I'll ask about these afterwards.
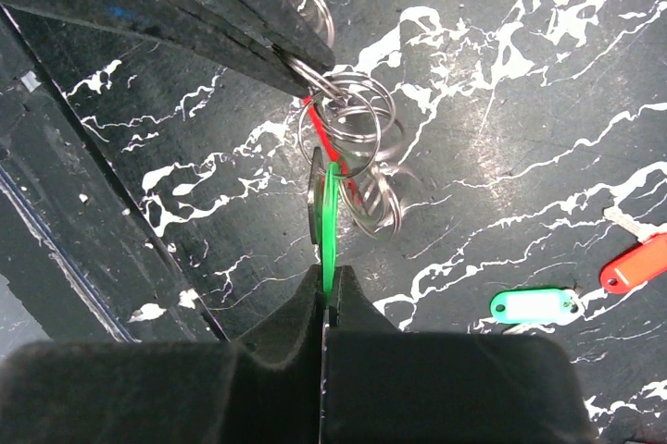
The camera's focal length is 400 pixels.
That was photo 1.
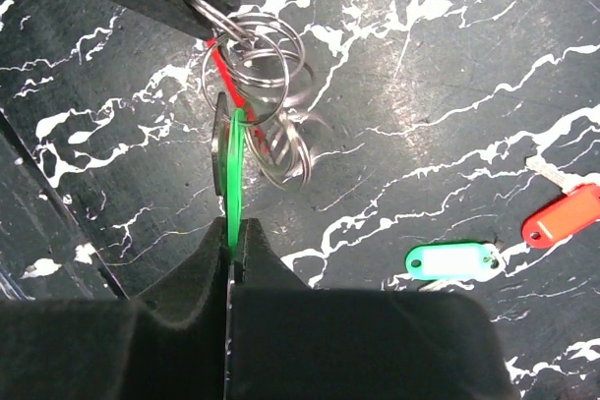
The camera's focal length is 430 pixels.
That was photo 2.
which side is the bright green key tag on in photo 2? right
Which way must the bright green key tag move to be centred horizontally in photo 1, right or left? left
